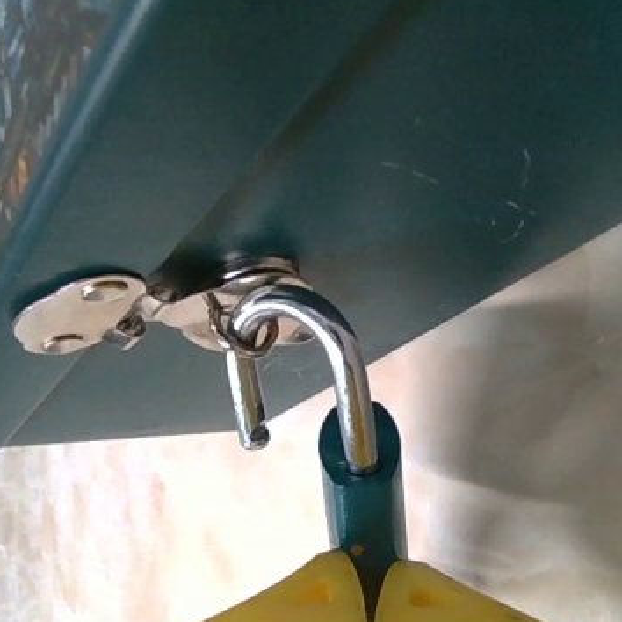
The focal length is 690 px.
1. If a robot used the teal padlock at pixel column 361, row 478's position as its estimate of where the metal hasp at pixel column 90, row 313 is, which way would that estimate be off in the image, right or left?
right
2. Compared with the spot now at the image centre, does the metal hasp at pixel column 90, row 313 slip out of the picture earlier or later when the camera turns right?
earlier
